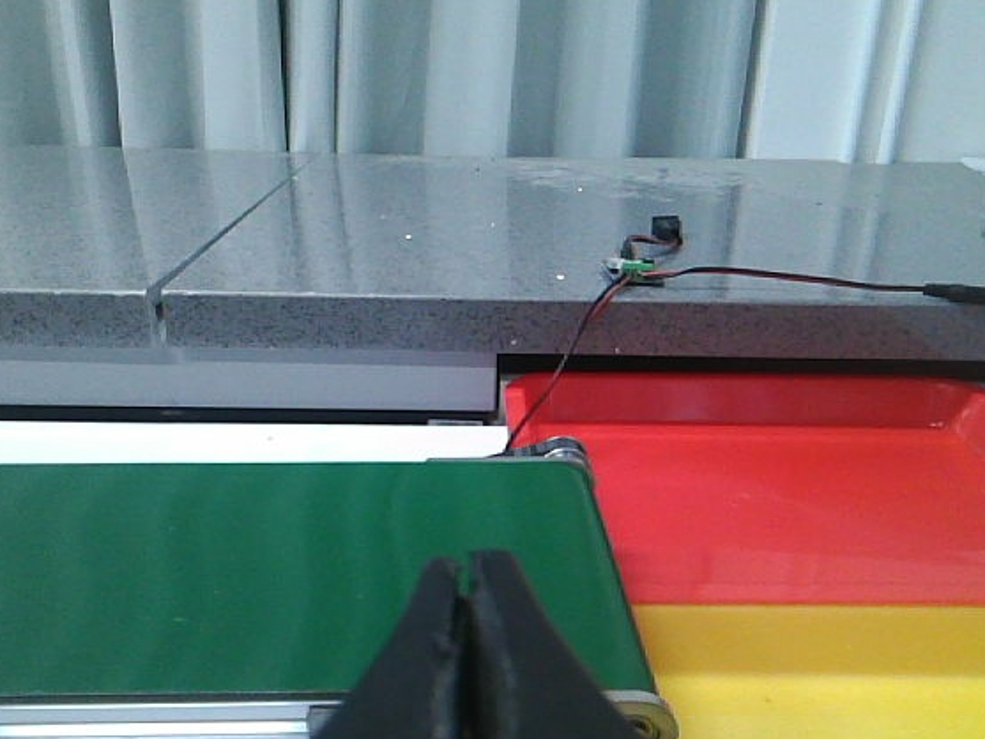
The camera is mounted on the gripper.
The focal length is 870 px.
Prompt: After going 10cm forward, am I still short of the yellow plastic tray located at (x=858, y=690)? Return a boolean.
Response: True

Prompt: Should the hand be moved left or right to match up with the yellow plastic tray located at (x=858, y=690)? Tell me briefly.
Response: Right for the yellow plastic tray located at (x=858, y=690).

